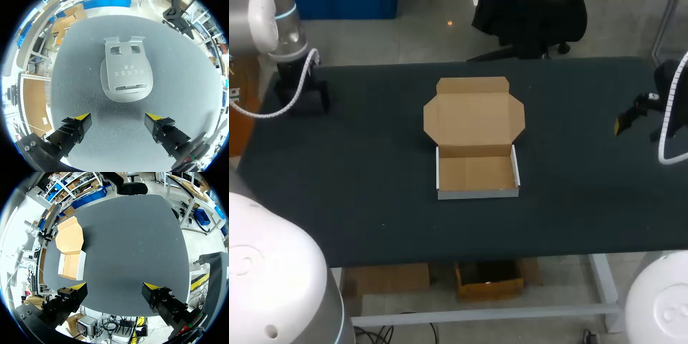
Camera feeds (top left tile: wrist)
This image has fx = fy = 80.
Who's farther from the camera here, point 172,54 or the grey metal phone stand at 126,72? point 172,54
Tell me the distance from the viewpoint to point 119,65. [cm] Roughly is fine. approximately 10 centimeters
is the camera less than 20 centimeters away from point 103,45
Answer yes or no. yes
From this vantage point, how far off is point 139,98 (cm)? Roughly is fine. approximately 12 centimeters
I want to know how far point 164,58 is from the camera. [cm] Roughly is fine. approximately 12 centimeters
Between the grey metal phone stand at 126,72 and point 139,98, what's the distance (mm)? approximately 49 millimeters
